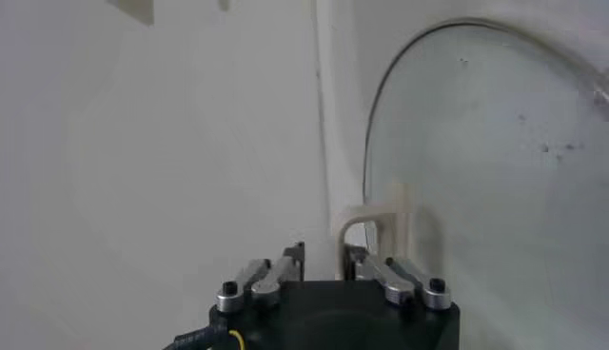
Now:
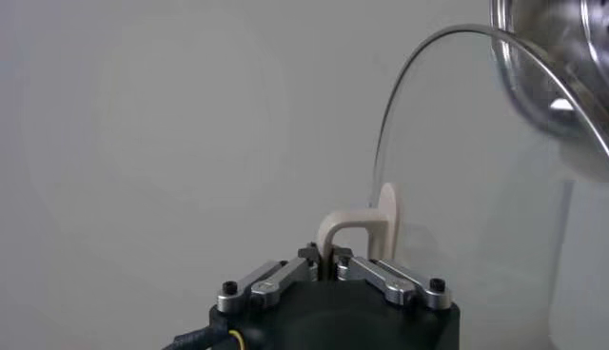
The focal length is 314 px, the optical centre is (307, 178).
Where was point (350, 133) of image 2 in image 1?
[100, 88]
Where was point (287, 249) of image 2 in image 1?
[52, 232]
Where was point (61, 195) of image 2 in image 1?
out of view
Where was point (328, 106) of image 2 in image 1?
[68, 59]
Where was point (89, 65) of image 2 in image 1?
out of view
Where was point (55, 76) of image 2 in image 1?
out of view
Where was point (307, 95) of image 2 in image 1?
[39, 46]
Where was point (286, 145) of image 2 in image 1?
[24, 107]
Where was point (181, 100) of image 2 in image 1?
out of view
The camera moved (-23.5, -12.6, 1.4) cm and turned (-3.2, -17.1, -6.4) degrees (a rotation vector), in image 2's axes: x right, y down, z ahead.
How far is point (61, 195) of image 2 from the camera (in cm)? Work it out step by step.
Same point in image 1: out of view, so can't triangulate
Estimated depth: about 66.5 cm
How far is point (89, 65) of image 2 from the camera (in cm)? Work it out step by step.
Same point in image 1: out of view, so can't triangulate
Estimated depth: about 59.6 cm
